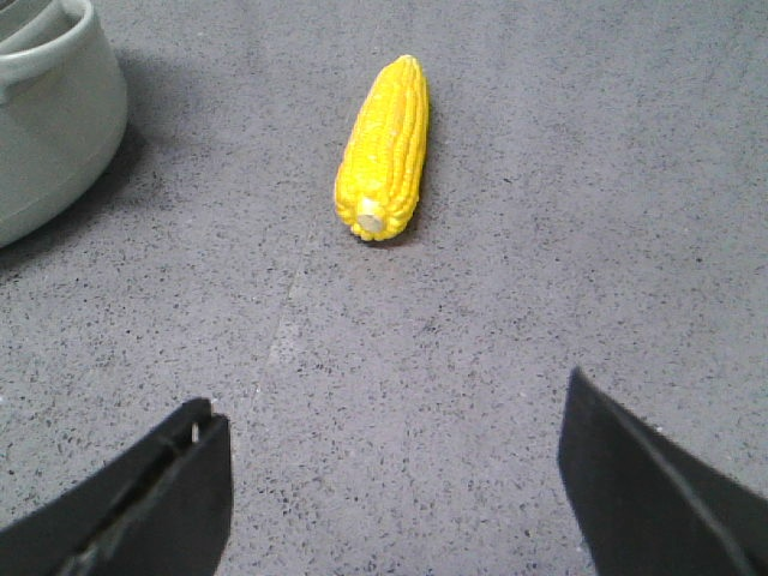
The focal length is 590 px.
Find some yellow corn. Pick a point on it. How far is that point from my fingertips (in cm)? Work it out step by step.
Where the fingertips would meet: pixel (395, 436), depth ≈ 11.7 cm
Yellow corn: pixel (379, 171), depth ≈ 34.2 cm
Forward = object depth - fingertip depth = 34.2 - 11.7 = 22.5 cm
Right of the fingertips ≈ -0.3 cm
Down from the fingertips ≈ -9.2 cm
Total distance = √(forward² + right² + down²) = √(22.5² + (-0.3)² + (-9.2)²) = 24.3 cm
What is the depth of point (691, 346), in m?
0.316
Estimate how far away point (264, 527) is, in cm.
26.2
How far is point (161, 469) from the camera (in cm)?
8.7
